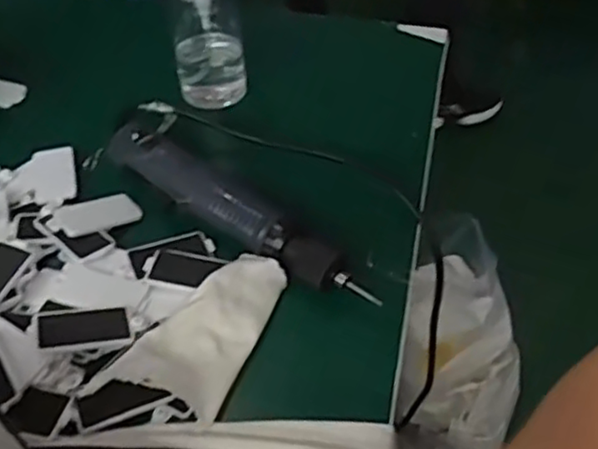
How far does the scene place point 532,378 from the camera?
1223 millimetres

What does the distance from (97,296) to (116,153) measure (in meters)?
0.127

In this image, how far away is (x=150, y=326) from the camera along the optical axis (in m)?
0.454

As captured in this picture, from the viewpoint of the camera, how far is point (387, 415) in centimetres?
41.2

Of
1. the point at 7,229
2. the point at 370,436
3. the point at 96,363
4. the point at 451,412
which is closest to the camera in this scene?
the point at 370,436

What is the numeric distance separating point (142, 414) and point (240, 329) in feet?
0.268

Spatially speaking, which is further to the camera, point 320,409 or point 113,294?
point 113,294

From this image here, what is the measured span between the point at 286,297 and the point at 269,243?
0.041 m

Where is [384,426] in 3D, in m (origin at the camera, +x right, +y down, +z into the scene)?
(0.052, 0.125, 0.409)

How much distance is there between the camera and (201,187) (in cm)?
51.3

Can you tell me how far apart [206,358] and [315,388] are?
0.243 feet

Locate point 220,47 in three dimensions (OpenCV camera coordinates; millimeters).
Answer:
(-74, -167, 632)

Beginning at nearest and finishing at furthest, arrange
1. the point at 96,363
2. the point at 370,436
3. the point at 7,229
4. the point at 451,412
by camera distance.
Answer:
the point at 370,436, the point at 96,363, the point at 7,229, the point at 451,412

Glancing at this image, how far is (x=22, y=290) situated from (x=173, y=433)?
16.1 centimetres

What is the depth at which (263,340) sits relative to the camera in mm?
453

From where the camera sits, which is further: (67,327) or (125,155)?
(125,155)

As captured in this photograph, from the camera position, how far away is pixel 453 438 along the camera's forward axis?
1007 millimetres

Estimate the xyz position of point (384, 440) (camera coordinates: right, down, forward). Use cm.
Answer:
(5.2, 13.1, 40.2)

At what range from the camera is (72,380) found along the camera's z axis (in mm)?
431

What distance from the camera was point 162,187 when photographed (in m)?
0.523

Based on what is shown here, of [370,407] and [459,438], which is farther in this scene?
[459,438]

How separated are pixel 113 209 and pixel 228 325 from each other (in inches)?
6.09

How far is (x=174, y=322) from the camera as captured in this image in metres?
0.444
